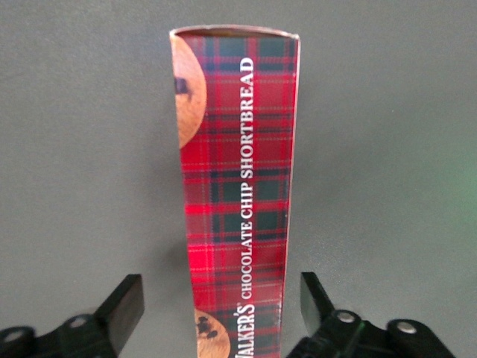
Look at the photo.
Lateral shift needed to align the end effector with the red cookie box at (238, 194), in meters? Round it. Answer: right: 0.01
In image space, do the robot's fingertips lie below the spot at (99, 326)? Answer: no
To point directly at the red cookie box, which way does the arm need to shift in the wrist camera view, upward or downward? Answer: up
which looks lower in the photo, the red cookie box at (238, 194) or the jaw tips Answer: the jaw tips
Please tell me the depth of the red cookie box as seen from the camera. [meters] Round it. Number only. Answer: 0.11
